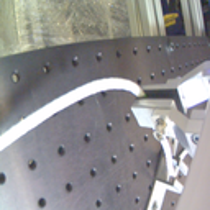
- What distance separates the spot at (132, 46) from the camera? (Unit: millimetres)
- Roughly 178 mm from the viewpoint.
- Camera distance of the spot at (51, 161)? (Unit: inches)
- I'd estimate 4.9 in.
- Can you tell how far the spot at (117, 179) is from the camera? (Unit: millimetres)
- 164 mm or so.
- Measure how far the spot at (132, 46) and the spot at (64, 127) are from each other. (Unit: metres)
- Close to 0.097 m.
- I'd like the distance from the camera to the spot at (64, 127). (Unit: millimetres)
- Roughly 131 mm from the viewpoint.
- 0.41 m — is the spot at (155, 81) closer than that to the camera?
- yes
